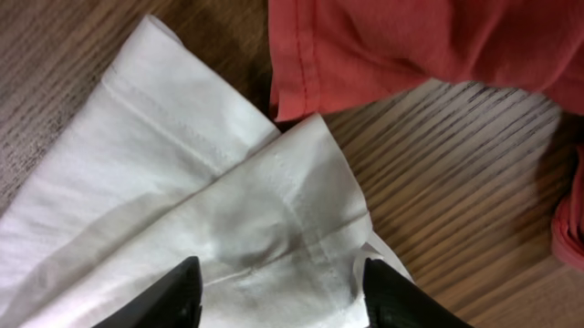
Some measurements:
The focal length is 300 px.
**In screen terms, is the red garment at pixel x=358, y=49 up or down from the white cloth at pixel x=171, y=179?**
up

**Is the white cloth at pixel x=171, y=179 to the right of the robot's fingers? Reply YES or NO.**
NO

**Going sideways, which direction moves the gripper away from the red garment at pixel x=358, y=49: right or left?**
left

